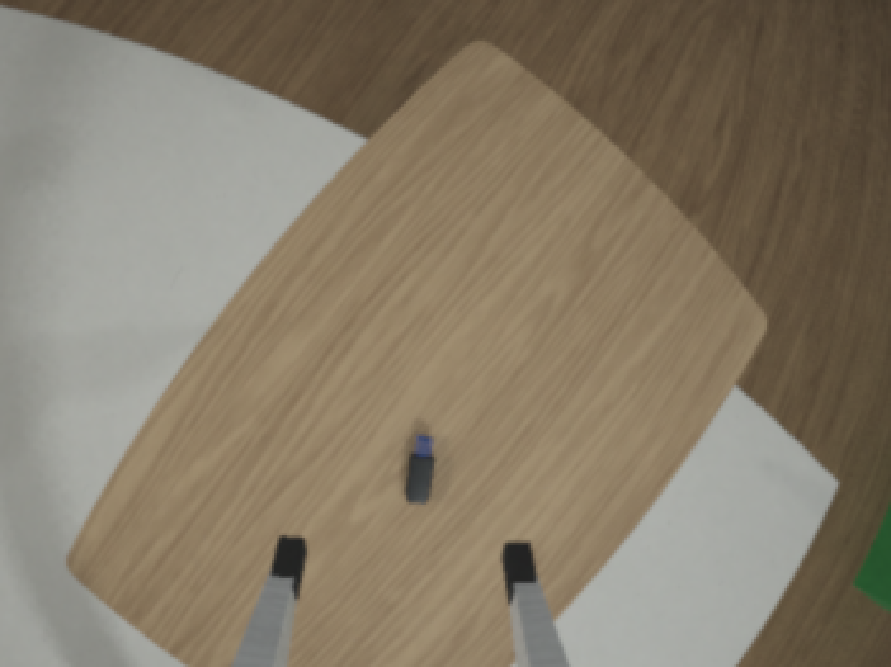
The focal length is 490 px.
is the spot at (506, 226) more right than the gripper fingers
Yes
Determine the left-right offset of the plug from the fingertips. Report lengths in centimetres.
Should be 0.7 centimeters right.
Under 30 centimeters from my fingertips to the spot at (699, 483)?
No
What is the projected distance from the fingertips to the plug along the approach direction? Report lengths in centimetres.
About 17.6 centimeters along the axis.
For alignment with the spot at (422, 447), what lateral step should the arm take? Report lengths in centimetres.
0.9 centimeters right, more or less.
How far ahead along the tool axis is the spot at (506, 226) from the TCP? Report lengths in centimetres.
Something like 28.2 centimeters.
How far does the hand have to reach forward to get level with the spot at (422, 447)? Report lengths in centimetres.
Roughly 18.6 centimeters ahead of the tips.
